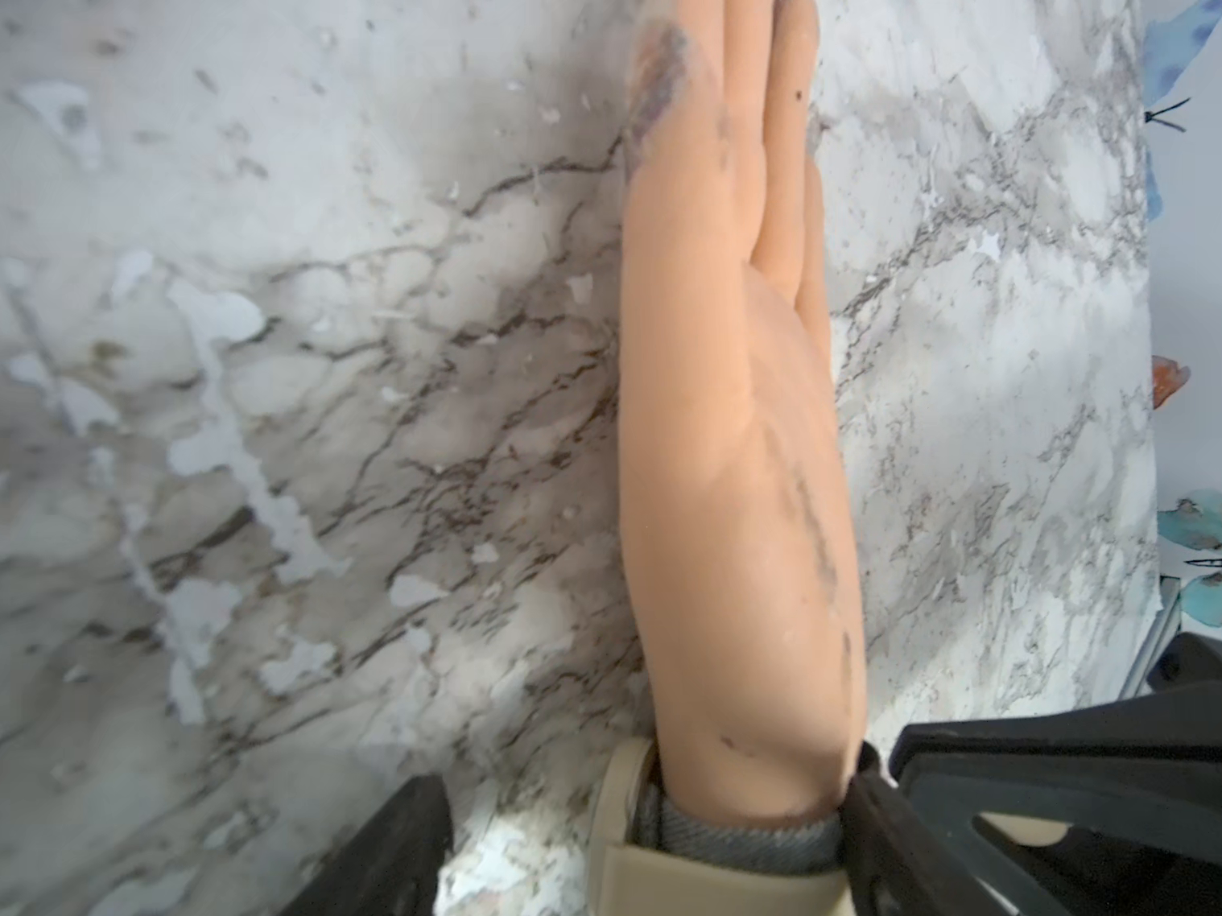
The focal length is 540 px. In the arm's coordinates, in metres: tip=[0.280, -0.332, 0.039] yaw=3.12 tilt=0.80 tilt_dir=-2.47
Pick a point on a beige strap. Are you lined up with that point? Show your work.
Beige strap: pixel (663, 900)
Spot straight below the gripper: (631, 796)
Offset right in the image ≈ 0.000 m
Offset up in the image ≈ -0.012 m
Image right, in the arm's axes = (cos(yaw), sin(yaw)) = (cos(3.12), sin(3.12)) = (-1.000, 0.022)
Image up, in the arm's axes = (-sin(yaw), cos(yaw)) = (-0.022, -1.000)
Move = offset right × image right + offset up × image up = 0.000 × (-1.000, 0.022) + (-0.012) × (-0.022, -1.000) = (0.000, 0.012) m
New position = tip + move = (0.280, -0.332) + (0.000, 0.012) = (0.280, -0.320) m
Length of the move = √(0.000² + 0.012²) = 0.012 m
Lined up (within 0.02 m)? 0.012 < 0.02, so yes
